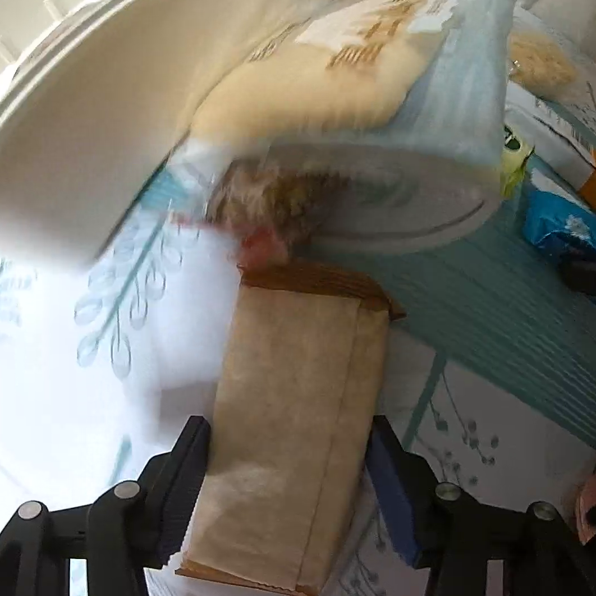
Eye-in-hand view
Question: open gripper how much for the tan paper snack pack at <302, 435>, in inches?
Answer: The real-world width of the tan paper snack pack at <302, 435> is close to 2.0 inches.

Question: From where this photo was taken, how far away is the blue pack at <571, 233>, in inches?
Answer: In camera coordinates, the blue pack at <571, 233> has a depth of 4.2 inches.

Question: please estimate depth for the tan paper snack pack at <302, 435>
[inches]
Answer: The tan paper snack pack at <302, 435> lies at roughly 4.2 inches from the camera.

